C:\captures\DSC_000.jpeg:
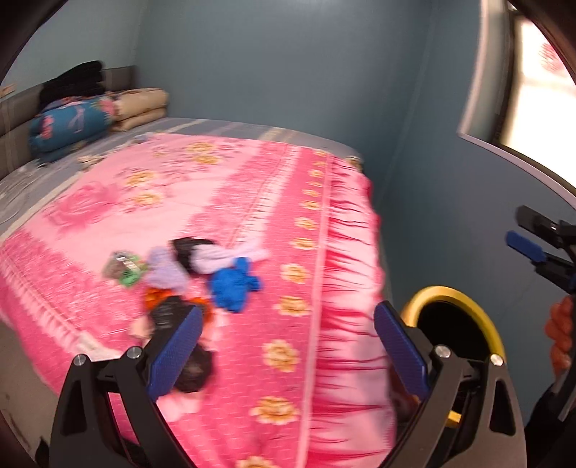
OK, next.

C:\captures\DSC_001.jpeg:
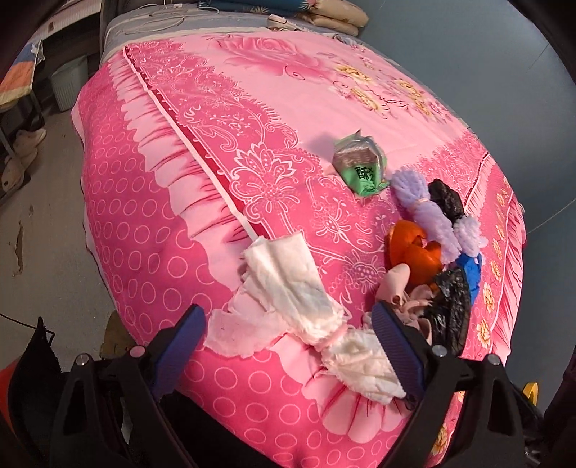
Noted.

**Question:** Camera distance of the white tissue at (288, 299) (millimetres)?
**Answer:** 129 millimeters

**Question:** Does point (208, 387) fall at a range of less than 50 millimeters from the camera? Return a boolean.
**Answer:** false

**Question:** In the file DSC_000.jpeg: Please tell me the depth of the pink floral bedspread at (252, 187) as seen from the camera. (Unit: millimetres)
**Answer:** 633 millimeters

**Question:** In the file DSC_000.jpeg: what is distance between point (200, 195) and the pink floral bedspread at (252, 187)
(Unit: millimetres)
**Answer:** 155 millimeters

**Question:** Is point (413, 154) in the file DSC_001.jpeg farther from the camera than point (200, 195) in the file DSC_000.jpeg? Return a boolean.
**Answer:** false

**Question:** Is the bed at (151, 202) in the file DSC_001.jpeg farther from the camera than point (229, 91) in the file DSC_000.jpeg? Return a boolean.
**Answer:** false

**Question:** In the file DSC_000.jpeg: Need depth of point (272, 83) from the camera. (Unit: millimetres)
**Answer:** 1370 millimeters

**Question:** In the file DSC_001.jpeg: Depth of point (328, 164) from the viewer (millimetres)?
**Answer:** 233 millimeters

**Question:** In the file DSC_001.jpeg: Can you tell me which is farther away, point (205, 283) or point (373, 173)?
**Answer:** point (373, 173)

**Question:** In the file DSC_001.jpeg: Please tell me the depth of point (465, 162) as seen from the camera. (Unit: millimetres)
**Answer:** 429 millimeters

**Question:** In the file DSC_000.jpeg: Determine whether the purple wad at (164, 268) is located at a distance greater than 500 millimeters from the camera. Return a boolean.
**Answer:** false

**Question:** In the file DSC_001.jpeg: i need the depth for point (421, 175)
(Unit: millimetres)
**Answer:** 225 millimeters

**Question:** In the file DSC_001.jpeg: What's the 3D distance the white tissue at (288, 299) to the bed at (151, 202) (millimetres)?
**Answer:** 127 millimeters

